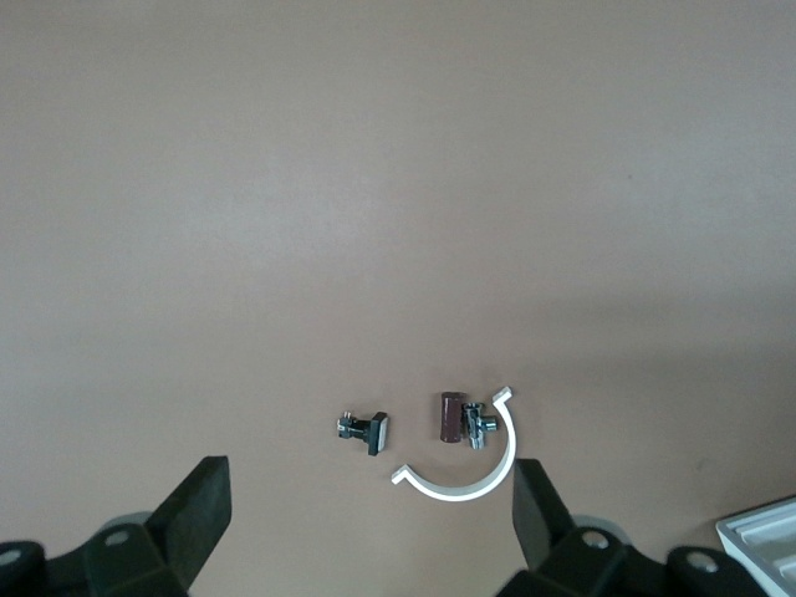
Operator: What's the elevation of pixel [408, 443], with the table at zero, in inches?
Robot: About 0.0 in.
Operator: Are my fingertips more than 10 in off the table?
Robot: Yep.
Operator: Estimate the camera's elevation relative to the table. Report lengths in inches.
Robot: About 24.7 in.
